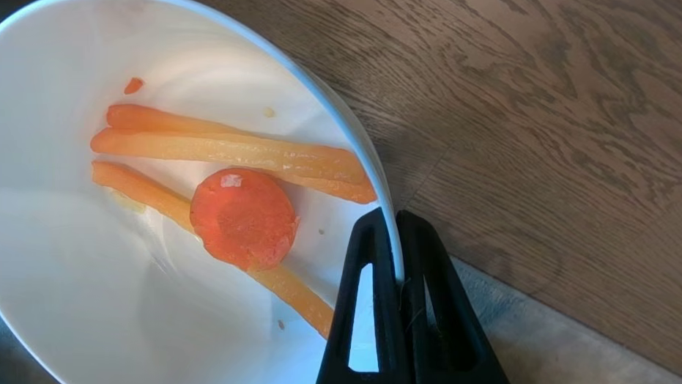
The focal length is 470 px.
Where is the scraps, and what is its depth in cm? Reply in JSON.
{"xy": [236, 196], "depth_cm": 13.5}
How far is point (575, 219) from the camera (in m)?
0.653
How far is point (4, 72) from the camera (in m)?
0.108
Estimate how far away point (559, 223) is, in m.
0.658
